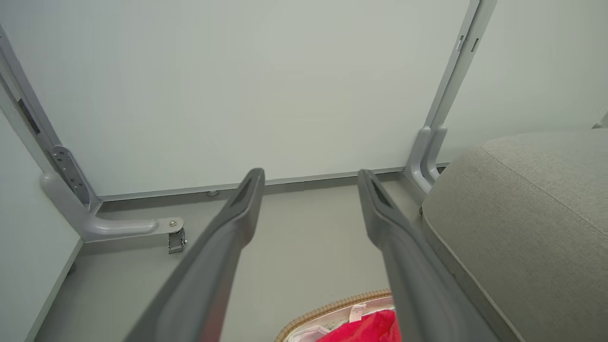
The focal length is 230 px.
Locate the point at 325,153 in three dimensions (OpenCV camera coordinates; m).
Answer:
(0.065, -0.031, 0.693)

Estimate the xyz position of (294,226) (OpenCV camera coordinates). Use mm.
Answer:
(-28, 181, 665)

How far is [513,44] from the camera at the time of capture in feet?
2.07

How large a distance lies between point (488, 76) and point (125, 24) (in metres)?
0.92

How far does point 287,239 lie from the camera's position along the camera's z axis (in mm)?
630

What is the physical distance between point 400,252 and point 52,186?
59.4cm

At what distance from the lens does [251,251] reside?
592 millimetres

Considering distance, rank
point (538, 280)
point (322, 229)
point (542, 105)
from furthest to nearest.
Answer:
point (542, 105)
point (322, 229)
point (538, 280)

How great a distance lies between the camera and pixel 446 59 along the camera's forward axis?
61.2 cm

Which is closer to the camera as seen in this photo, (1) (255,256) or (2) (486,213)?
(2) (486,213)

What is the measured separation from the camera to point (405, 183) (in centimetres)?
85.3

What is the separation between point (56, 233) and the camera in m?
0.42

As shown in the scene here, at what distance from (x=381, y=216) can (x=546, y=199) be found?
452 millimetres

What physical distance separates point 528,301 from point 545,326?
0.04 meters

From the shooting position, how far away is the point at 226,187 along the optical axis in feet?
2.22

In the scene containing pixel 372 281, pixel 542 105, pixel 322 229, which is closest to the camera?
pixel 372 281

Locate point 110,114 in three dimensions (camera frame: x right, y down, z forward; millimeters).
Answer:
(-415, -106, 481)

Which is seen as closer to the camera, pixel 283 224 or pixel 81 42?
pixel 81 42

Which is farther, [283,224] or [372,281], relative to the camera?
[283,224]

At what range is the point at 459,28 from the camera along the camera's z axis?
57.0 centimetres

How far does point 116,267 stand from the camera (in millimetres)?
526

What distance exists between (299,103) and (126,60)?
1.205 ft

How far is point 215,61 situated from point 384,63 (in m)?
0.40
